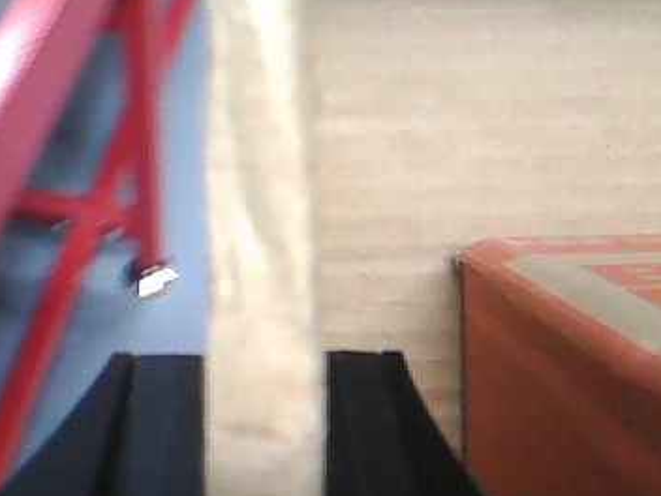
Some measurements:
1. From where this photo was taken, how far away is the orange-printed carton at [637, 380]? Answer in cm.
The orange-printed carton at [637, 380] lies at roughly 15.1 cm from the camera.
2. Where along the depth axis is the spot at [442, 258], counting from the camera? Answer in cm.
The camera is separated from the spot at [442, 258] by 24.0 cm.
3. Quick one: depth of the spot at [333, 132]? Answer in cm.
Along the camera's viewing axis, the spot at [333, 132] is 24.8 cm out.
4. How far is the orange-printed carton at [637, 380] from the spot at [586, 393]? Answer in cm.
The 3D distance between the orange-printed carton at [637, 380] and the spot at [586, 393] comes to 2.6 cm.
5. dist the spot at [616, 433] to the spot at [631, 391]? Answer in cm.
The distance separating the spot at [616, 433] and the spot at [631, 391] is roughly 1.6 cm.
